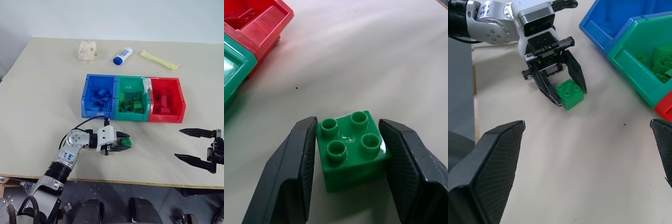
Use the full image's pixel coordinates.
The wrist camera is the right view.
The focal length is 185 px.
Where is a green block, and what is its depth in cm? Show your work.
Location: (569, 93)
Edge pixels: (563, 82), (576, 104)
Size in the image = sqrt((576 - 563)^2 + (104 - 82)^2) = 26 px
Actual size: about 3.7 cm
Distance from the camera = focal length * actual size / size in the image = 185 * 3.7 / 26 = 26.3 cm
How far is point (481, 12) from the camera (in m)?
0.277
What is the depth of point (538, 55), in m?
0.249
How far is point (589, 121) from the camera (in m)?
0.253
